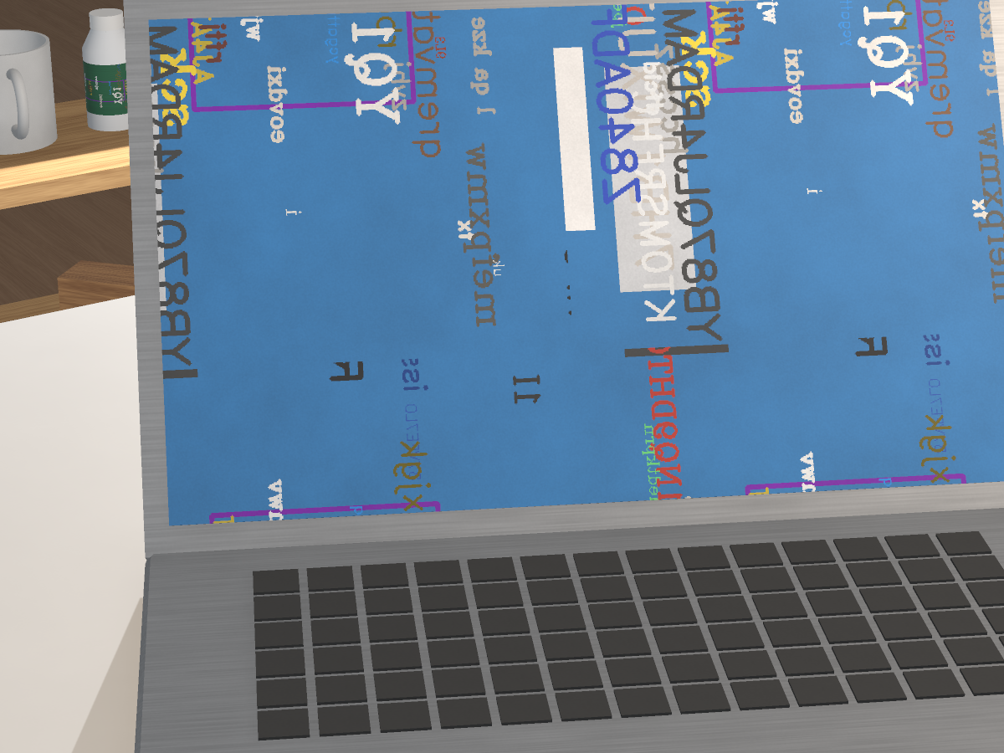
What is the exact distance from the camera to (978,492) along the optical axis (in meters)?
0.89

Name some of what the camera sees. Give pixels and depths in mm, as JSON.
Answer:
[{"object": "laptop", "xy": [570, 375], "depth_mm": 877}]

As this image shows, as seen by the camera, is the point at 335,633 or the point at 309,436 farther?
the point at 309,436

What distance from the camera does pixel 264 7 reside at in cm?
89.1

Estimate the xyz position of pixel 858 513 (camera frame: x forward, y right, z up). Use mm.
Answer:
(879, 132, -51)

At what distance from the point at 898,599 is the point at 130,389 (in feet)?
1.20

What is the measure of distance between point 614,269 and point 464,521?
110 millimetres

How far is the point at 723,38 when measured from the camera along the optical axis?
2.968 feet

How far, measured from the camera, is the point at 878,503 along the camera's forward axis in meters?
0.88

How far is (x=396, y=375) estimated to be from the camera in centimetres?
87.2

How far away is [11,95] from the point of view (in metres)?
2.07

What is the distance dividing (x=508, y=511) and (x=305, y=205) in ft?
0.45

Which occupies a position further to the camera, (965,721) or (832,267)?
(832,267)

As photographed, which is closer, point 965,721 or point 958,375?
point 965,721

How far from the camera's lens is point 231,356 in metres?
0.87

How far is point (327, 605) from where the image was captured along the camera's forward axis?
2.675 ft

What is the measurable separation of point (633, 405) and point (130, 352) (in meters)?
0.28

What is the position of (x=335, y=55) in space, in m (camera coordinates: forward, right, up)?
(0.890, -0.062, 0.120)
